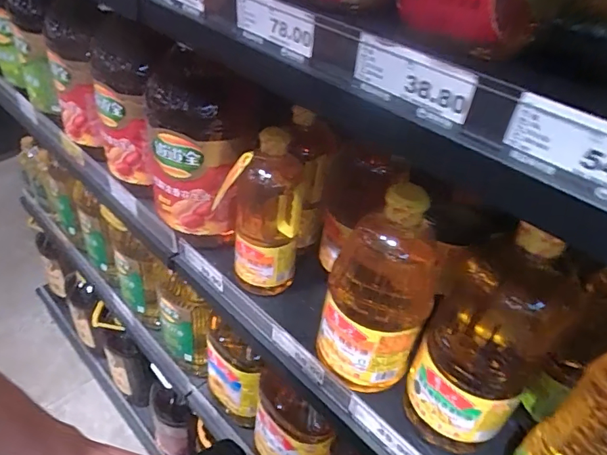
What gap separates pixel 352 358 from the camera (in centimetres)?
52.3

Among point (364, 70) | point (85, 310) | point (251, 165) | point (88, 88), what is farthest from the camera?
point (85, 310)

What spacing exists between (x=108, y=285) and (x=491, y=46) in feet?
3.305

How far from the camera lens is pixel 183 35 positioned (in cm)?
45.3

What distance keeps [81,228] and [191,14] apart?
2.632 feet

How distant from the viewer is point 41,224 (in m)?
1.297

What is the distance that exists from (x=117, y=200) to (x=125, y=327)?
0.431 m

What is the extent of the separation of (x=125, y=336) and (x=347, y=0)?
0.951 metres

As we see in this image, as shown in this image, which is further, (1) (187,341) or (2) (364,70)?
(1) (187,341)

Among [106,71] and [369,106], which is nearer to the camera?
[369,106]

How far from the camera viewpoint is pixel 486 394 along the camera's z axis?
44.7 centimetres

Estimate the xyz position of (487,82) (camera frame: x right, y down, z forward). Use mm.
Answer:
(109, -86, 274)

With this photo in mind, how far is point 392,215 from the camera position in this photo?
17.48 inches

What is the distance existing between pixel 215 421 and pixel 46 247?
2.571 ft

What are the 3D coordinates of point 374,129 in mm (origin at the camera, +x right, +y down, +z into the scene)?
(58, -80, 378)

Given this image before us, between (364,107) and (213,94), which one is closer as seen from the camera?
(364,107)

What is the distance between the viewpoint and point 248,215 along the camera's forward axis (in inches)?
24.19

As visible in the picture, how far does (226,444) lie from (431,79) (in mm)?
626

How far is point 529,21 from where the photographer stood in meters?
0.387

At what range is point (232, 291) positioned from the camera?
642 mm

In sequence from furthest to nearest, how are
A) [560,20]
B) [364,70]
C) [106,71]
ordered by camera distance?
[106,71], [560,20], [364,70]

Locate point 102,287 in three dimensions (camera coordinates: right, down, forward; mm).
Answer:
(-498, 150, 1142)

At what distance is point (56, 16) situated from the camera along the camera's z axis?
742 mm
